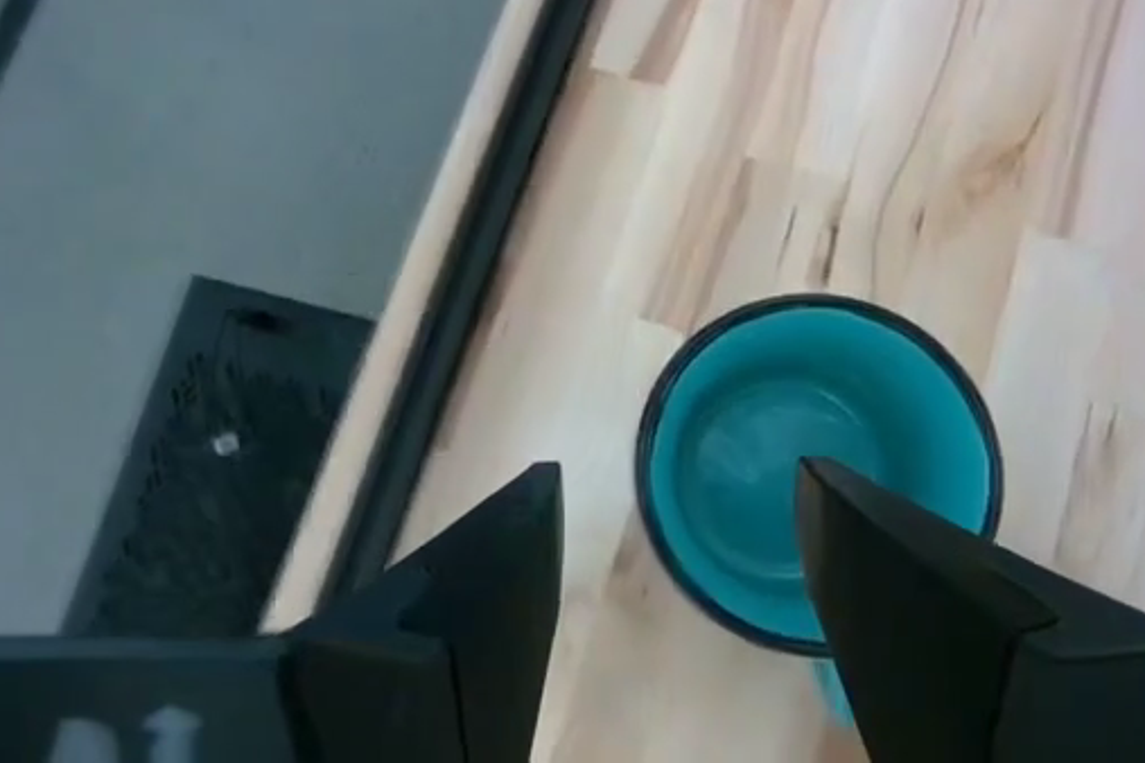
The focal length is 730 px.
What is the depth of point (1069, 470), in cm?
31.0
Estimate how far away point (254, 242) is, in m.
1.305
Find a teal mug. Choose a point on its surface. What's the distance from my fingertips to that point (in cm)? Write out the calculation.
Where the fingertips would meet: pixel (676, 492), depth ~ 11.0 cm
Teal mug: pixel (814, 375), depth ~ 29.8 cm
Ahead = object depth - fingertip depth = 29.8 - 11.0 = 18.8 cm
Right of the fingertips ~ 7.4 cm
Down from the fingertips ~ -1.4 cm
Straight-line distance = sqrt(ahead**2 + right**2 + down**2) = sqrt(18.8**2 + 7.4**2 + (-1.4)**2) = 20.3 cm
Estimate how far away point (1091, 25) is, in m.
0.348
